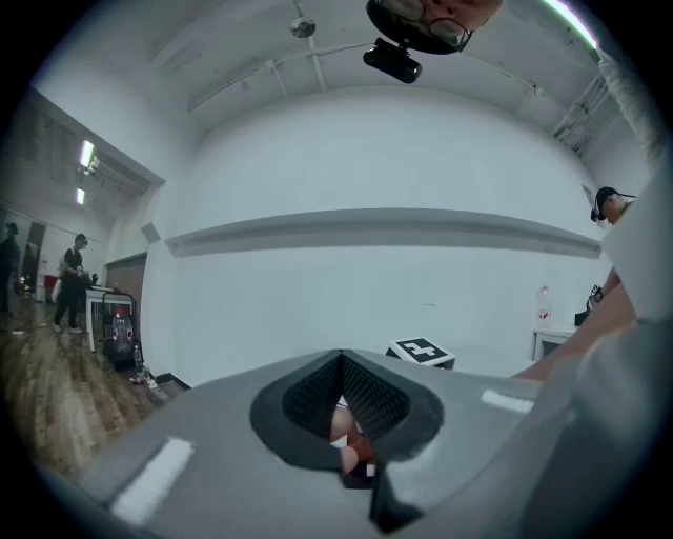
Point (450, 258) sits 75.3 cm from the camera.
Point (205, 219) has a depth from the camera of 90.9 cm.
Point (355, 138) is at a depth of 81.3 cm.
In camera coordinates, point (464, 347) has a depth of 66.3 cm.
A string stretched from point (464, 347) to point (265, 194) would measure 141.5 cm.
Point (390, 221) lies at roughly 84.0 cm from the camera.
The direct distance between point (390, 221) and point (205, 219) works out to 124.3 cm.
Measured from the camera, point (265, 194) is 84.1 cm away.
